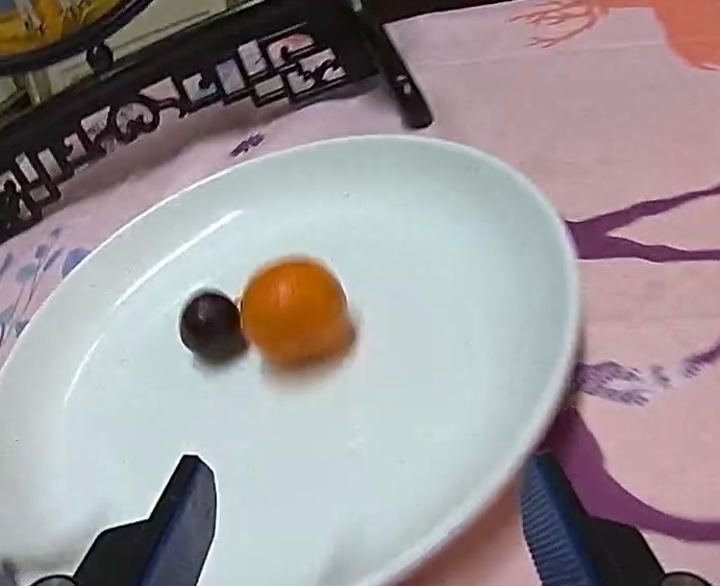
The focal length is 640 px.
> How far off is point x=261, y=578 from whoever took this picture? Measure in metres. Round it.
About 0.19 metres
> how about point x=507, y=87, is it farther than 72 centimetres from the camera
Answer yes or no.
No
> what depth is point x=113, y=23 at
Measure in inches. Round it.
About 15 inches
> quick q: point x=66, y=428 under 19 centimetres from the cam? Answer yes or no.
No
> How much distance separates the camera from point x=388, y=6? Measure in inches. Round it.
About 42 inches
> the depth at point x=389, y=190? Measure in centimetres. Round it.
About 31 centimetres
